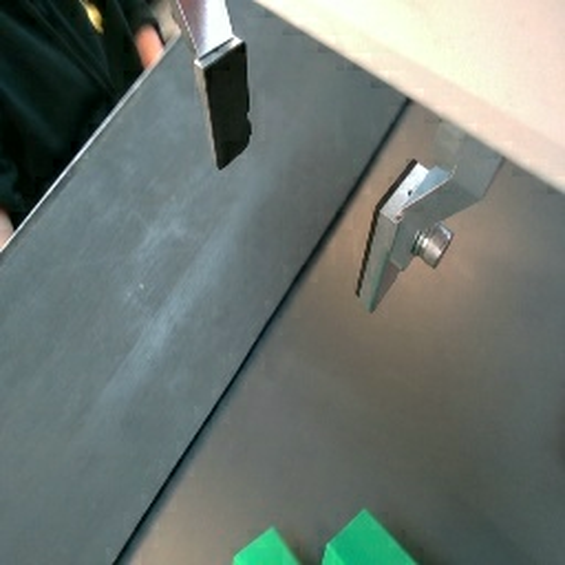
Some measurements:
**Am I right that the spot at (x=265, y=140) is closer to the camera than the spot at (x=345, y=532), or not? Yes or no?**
no

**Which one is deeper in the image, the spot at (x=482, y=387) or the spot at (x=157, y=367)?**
spot at (x=157, y=367)

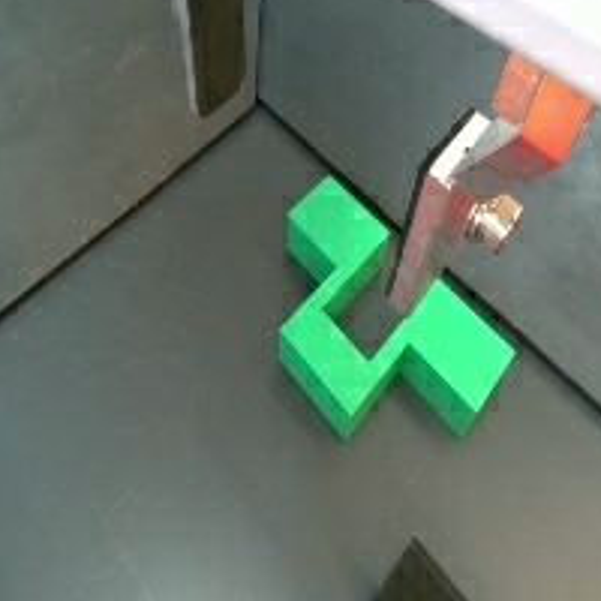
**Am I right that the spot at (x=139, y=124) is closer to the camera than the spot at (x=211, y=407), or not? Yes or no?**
no

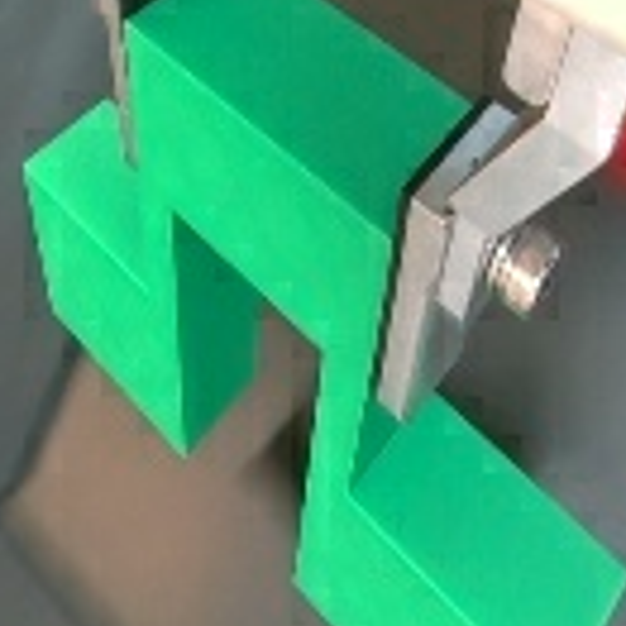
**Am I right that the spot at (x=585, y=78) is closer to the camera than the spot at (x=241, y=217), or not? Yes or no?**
yes

